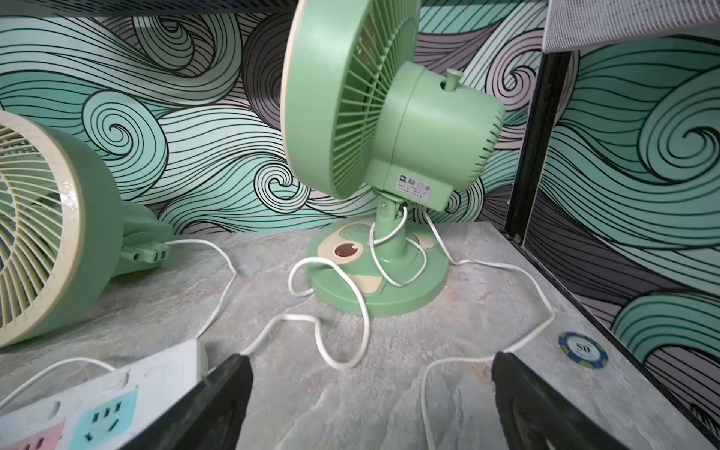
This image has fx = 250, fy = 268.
1. Give the depth of the spot at pixel (231, 377) relative to the camera. In meters, please. A rough figure will do.
0.09 m
2. how far apart the spot at pixel (215, 45) and the spot at pixel (542, 22)
In meters, please. A rough figure will do.
0.52 m
3. how far away is the spot at pixel (203, 52) from the camera in this shot
In meters, please. A rough figure will do.
0.40 m
4. What's the camera depth reading for the spot at pixel (402, 74) (meters)? A rough figure will do.
0.25 m
5. Where along the depth axis is the spot at pixel (215, 45), counting from the camera (meters)? A rough figure will do.
0.40 m
6. What's the camera's distance to the spot at pixel (541, 395) (meters)? A rough figure will do.
0.07 m
7. Is the spot at pixel (87, 281) at less than 0.1 m from the camera? Return a boolean.
false
